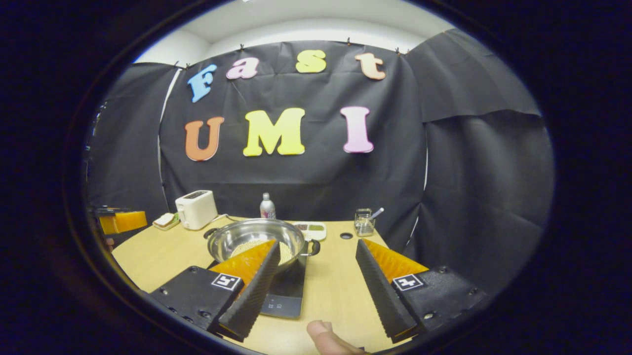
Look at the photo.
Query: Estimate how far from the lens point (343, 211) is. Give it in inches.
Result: 35.1 in
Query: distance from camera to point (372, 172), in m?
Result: 0.863 m
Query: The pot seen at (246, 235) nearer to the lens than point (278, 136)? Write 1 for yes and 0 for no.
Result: 1
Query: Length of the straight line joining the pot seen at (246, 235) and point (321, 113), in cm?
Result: 78.7 cm
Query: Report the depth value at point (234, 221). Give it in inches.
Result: 28.5 in
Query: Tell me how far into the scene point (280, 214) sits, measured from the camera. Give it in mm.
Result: 896 mm
